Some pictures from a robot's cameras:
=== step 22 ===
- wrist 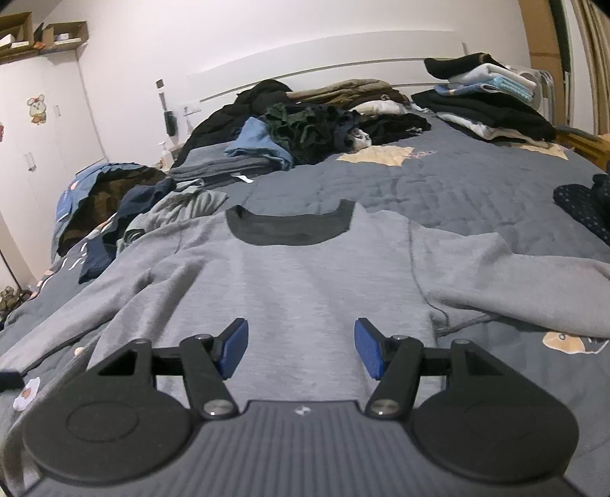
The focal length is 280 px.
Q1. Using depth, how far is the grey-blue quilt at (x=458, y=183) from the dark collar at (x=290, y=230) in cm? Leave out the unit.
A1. 33.5

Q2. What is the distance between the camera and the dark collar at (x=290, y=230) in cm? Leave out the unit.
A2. 43.6

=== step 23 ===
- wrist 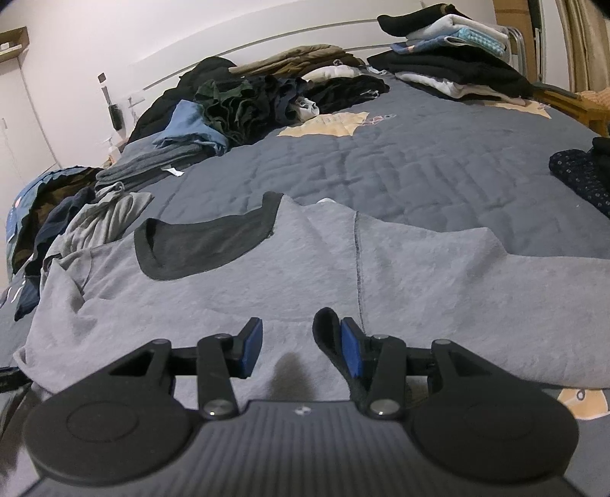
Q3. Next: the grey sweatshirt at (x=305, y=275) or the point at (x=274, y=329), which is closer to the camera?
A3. point at (x=274, y=329)

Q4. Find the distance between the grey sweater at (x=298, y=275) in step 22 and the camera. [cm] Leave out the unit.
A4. 34.1

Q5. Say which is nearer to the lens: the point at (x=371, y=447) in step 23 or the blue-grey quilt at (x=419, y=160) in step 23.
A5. point at (x=371, y=447) in step 23

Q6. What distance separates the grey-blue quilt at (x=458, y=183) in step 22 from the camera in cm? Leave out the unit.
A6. 47.3

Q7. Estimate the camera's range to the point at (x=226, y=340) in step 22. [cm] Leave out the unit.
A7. 9.6

